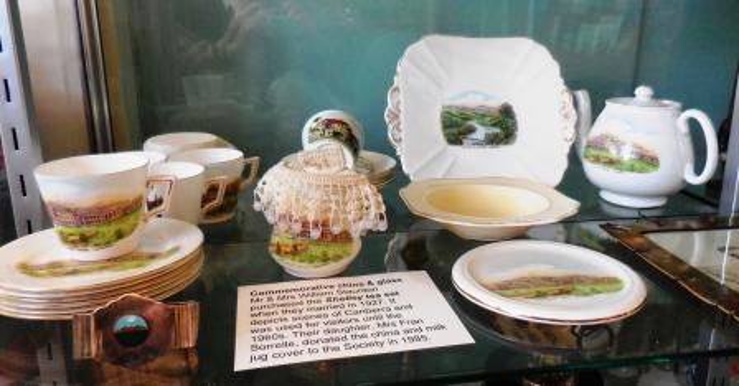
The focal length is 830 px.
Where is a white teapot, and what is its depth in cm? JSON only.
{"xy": [642, 147], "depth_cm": 82.4}
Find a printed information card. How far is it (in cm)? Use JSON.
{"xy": [342, 319], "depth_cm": 63.4}
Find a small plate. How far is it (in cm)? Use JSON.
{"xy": [548, 266], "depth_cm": 70.2}
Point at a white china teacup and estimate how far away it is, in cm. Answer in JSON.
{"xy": [99, 202], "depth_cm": 63.1}
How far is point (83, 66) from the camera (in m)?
0.833
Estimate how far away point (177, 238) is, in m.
0.692
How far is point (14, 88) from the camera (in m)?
0.728
